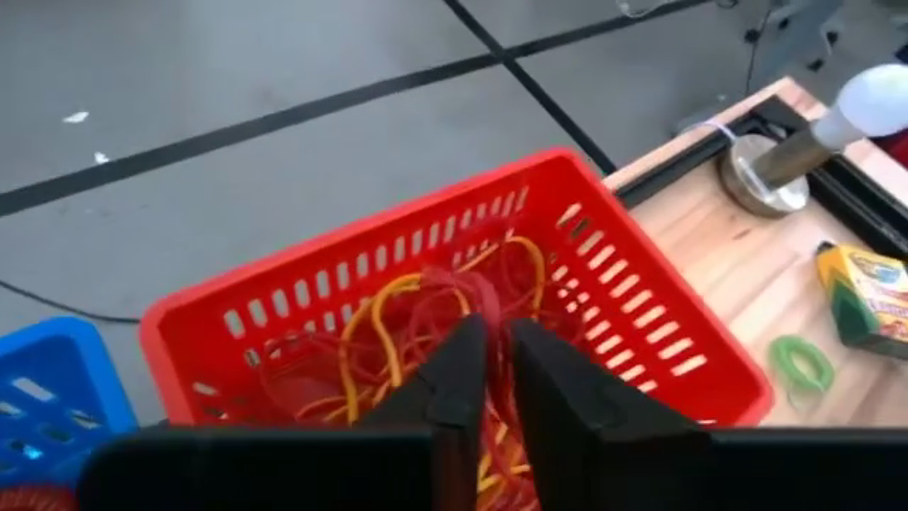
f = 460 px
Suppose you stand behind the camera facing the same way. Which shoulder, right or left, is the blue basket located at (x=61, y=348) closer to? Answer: left
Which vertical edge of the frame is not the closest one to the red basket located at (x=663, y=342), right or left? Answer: left
